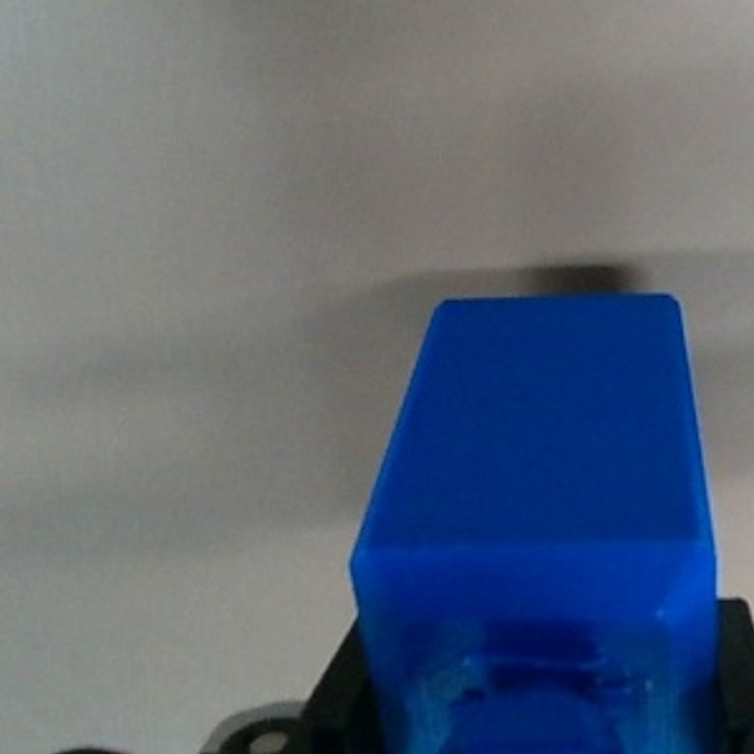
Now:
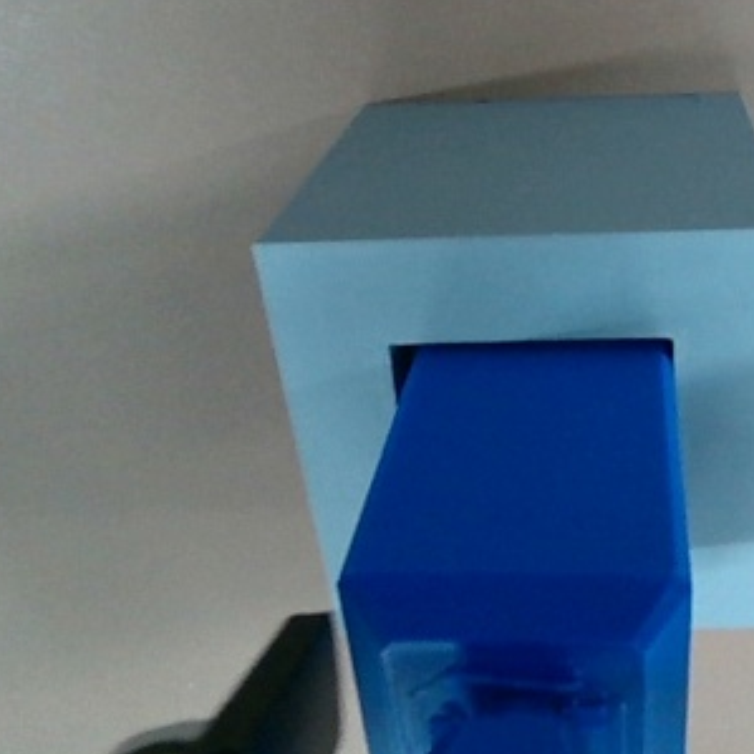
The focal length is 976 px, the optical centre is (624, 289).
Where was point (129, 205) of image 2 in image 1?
[713, 66]
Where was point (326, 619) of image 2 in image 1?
on the gripper
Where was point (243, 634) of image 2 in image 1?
hidden
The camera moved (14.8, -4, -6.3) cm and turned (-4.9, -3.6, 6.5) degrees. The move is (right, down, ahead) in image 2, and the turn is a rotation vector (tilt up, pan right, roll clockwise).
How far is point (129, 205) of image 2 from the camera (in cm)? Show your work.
Same point in image 1: (713, 66)
Lens distortion: small
Without the rotation = (713, 66) rotated by (4.9, 3.6, -6.5) degrees = (747, -38)
Shift in x = 747 - 129 = 618 px
Pixels from centre = 747 - 624 = 123 px
Depth = (focal length * move right - pixels from centre * move ahead) / shift = (976 * 14.8 - 123 * (-6.3)) / 618 = (14444.8 - (-774.9)) / 618 = 15219.7 / 618 = 24.6 cm
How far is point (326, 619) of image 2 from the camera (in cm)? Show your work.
Same point in image 1: it moves with the camera, so can't triangulate
Depth by eye ~ 14.3 cm
